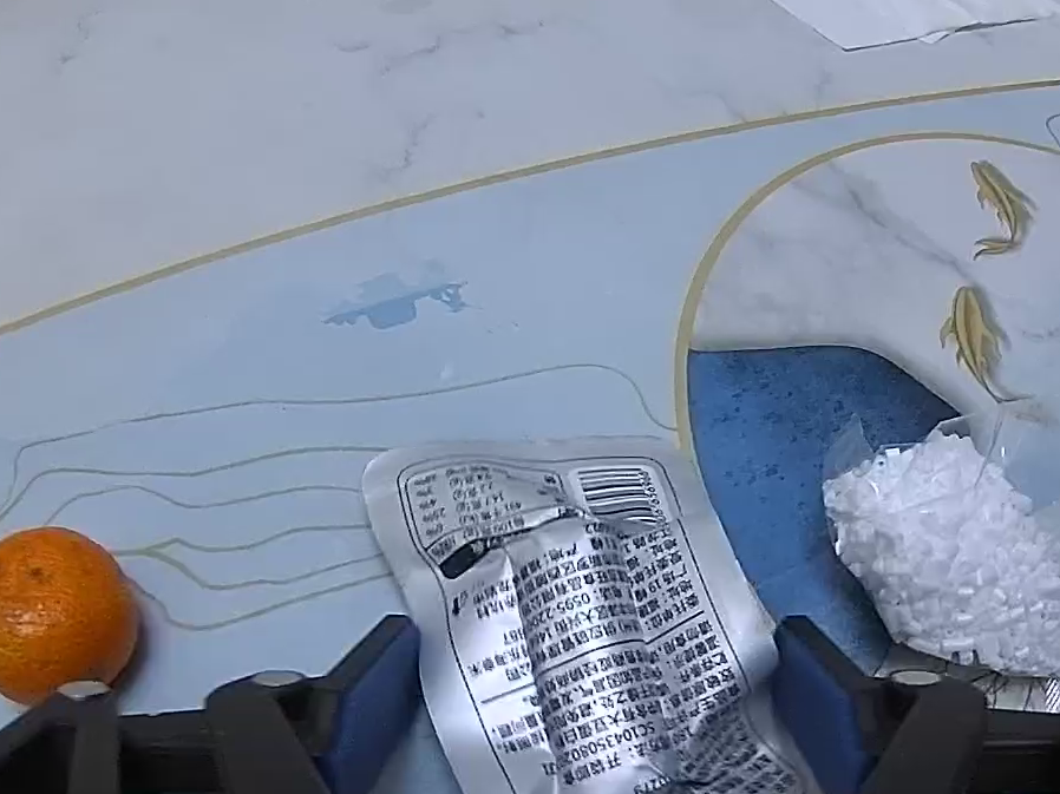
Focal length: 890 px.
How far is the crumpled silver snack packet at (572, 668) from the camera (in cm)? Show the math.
Actual size: about 6.3 cm
Edge pixels: (429, 713), (764, 610)
Apparent size = sqrt((764 - 429)^2 + (713 - 610)^2) = 350 px
Depth = focal length * actual size / apparent size = 890 * 6.3 / 350 = 16.0 cm
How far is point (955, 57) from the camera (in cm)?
32.5
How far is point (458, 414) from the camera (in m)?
0.20
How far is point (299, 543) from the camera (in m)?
0.18
